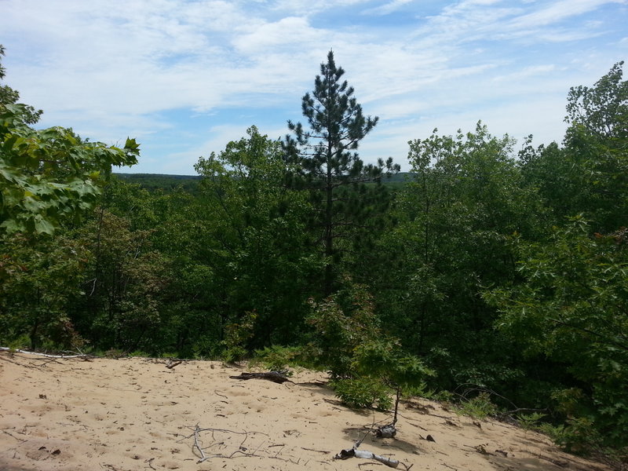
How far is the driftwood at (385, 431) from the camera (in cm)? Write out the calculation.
Endpoints: (374, 431), (397, 431)
Actual span ≈ 26.9 cm
Span in pixels = 397 - 374 = 23 px
Focal length ≈ 460 px
Distance = focal length · actual span / span in pixels = 460 · 26.9 / 23 = 538.0 cm
